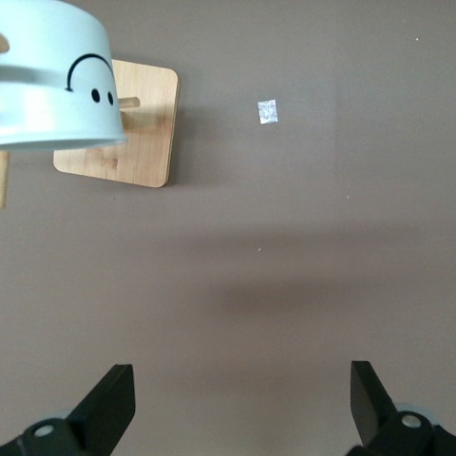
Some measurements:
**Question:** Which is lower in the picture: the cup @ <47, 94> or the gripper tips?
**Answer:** the gripper tips

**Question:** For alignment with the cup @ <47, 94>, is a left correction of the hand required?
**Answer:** yes

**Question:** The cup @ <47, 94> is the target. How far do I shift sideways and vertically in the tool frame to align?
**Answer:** 13.0 centimeters to the left, then 14.3 centimeters up

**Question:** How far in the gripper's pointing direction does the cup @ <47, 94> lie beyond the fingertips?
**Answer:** 8.0 centimeters

